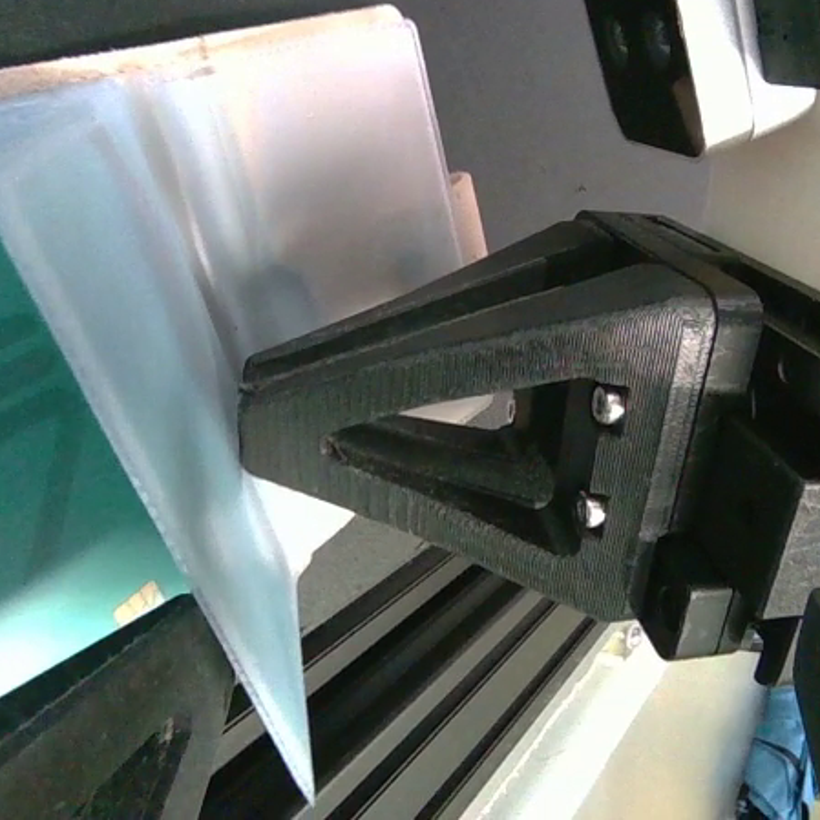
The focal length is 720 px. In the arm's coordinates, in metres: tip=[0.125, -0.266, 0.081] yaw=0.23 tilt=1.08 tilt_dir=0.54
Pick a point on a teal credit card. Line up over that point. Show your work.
Teal credit card: at (46, 554)
Where the gripper would land: (173, 532)
Gap right in the picture ~ -0.021 m
Gap up in the picture ~ 0.003 m
Picture right, in the arm's axes = (cos(yaw), sin(yaw)) = (cos(0.23), sin(0.23)) = (0.974, 0.228)
Picture up, in the arm's axes = (-sin(yaw), cos(yaw)) = (-0.228, 0.974)
Move = gap right * picture right + gap up * picture up = -0.021 * (0.974, 0.228) + 0.003 * (-0.228, 0.974) = (-0.021, -0.002) m
Goal = tip + move = (0.125, -0.266) + (-0.021, -0.002) = (0.104, -0.268) m
Length of the move = sqrt((-0.021)**2 + (-0.002)**2) = 0.021 m
Already lined up (within 0.02 m)? 0.021 >= 0.02, so no
